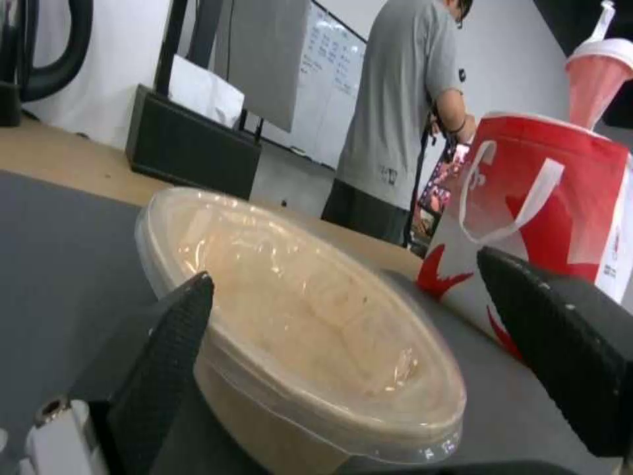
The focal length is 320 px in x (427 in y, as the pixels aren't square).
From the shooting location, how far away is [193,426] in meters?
0.164

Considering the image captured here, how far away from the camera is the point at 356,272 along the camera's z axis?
0.236 m

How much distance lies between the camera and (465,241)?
22.65 inches

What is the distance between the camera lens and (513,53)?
151.81 inches

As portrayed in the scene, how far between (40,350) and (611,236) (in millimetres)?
634

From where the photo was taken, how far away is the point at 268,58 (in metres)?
1.557

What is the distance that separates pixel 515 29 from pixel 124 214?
4692 mm

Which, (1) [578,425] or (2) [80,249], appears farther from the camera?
(2) [80,249]

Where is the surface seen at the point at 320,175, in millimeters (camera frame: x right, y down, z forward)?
(48, -501, 3025)

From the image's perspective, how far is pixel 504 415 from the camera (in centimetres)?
31.9

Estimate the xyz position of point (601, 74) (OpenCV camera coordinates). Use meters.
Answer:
(0.405, -0.183, 0.449)

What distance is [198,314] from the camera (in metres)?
0.107

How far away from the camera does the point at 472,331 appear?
538 millimetres

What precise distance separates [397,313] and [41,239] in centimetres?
26.2

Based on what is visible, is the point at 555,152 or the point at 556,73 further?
the point at 556,73

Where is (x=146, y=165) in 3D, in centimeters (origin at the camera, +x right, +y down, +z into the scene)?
(-25.9, -9.3, 48.6)

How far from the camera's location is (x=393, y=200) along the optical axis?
124.1 centimetres

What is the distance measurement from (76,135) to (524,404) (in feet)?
2.295

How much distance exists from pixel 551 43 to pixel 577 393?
18.048ft

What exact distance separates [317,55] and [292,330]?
100.45 inches

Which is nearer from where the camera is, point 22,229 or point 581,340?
point 581,340

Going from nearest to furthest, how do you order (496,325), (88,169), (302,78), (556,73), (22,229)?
(22,229), (88,169), (496,325), (302,78), (556,73)

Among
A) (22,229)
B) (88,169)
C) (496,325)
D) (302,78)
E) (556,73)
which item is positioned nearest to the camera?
(22,229)
